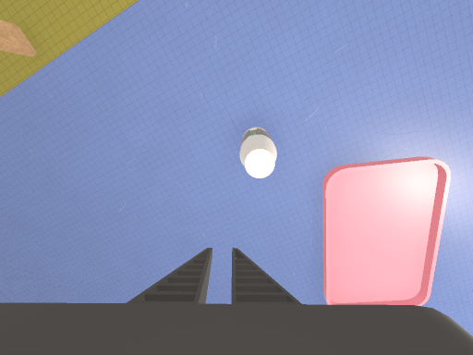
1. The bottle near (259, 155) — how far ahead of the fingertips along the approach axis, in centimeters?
11.0
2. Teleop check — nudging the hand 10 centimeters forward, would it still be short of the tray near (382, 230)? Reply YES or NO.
YES
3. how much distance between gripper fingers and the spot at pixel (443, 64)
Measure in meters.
0.392
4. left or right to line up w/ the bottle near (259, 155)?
right
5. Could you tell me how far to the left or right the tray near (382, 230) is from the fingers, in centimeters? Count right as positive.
26.0
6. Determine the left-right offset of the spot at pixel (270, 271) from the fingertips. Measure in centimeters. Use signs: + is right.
7.5
